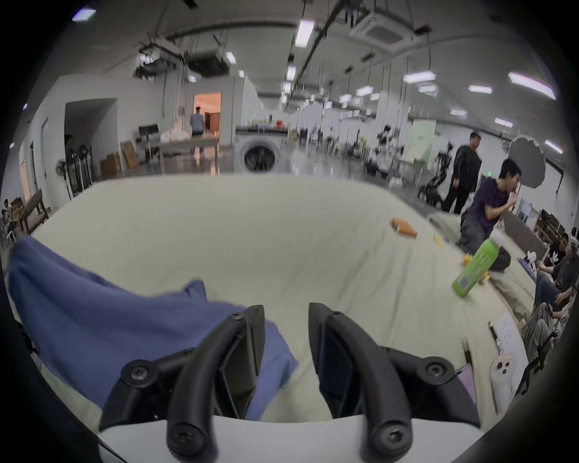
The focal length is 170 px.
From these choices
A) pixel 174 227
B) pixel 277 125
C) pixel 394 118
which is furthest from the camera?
pixel 394 118

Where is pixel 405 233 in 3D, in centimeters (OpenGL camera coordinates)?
(36.6, -0.4, -46.5)

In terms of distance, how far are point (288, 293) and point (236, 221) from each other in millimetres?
248

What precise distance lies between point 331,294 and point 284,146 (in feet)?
5.94

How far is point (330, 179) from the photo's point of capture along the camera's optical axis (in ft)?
2.90

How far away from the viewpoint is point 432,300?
0.25 meters

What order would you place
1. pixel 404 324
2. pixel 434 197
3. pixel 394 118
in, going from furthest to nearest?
pixel 394 118 > pixel 434 197 > pixel 404 324

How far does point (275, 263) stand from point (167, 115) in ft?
23.57

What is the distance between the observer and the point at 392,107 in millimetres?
4563

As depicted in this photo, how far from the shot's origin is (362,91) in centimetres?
550.8

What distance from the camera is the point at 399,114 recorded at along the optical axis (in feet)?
15.19

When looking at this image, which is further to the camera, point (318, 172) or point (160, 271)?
point (318, 172)

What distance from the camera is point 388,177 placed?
4417 millimetres

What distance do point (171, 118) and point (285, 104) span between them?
458.9 cm

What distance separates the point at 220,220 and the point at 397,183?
169.48 inches

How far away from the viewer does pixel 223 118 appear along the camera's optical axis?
17.207ft

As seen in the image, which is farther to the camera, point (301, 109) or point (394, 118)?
point (301, 109)

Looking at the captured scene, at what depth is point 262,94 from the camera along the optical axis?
18.477 ft

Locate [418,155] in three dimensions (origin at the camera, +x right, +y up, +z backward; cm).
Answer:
(364.4, 215.7, -364.4)

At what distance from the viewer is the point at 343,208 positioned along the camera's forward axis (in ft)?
1.86

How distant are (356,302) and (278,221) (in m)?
0.28

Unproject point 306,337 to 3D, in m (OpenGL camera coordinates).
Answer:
(0.022, -0.136, -0.195)

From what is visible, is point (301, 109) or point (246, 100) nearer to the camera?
point (246, 100)
